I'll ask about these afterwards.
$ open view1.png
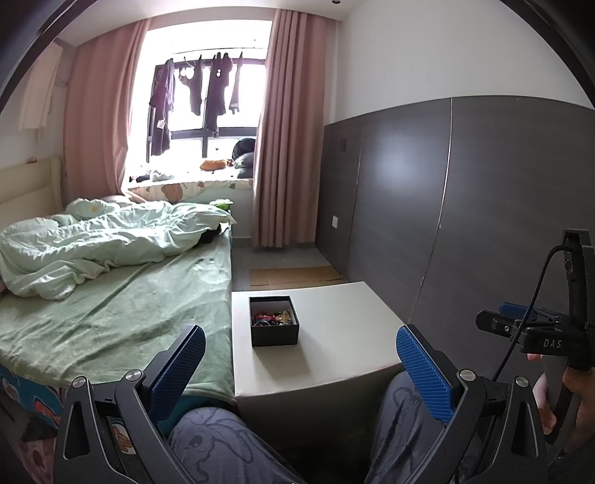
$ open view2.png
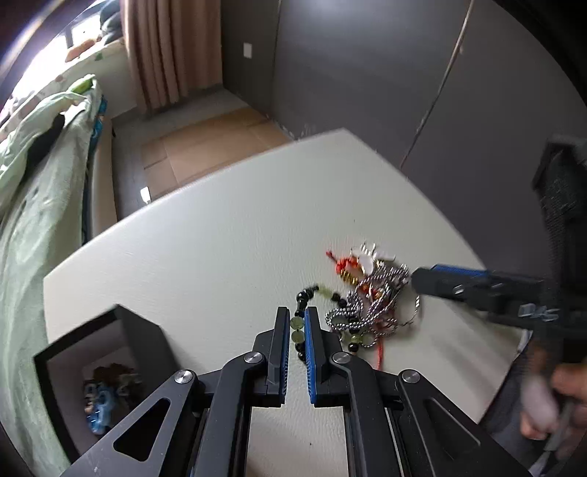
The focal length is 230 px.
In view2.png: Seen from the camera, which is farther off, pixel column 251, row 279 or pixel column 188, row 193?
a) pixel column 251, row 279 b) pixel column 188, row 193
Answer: b) pixel column 188, row 193
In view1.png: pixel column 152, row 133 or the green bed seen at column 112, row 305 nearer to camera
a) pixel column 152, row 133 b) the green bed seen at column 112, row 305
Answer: b) the green bed seen at column 112, row 305
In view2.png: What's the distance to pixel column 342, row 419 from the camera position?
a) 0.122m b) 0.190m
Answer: a) 0.122m
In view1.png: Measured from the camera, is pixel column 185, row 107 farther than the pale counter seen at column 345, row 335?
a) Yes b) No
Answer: a) Yes
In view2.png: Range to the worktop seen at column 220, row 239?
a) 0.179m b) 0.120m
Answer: a) 0.179m
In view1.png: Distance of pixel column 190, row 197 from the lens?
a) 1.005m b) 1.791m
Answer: b) 1.791m
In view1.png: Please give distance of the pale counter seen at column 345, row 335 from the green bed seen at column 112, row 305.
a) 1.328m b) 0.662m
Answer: b) 0.662m
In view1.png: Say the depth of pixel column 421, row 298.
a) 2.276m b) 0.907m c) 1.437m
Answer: b) 0.907m
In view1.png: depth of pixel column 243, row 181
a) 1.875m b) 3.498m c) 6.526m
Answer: a) 1.875m
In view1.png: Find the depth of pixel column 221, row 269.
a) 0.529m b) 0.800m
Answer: b) 0.800m
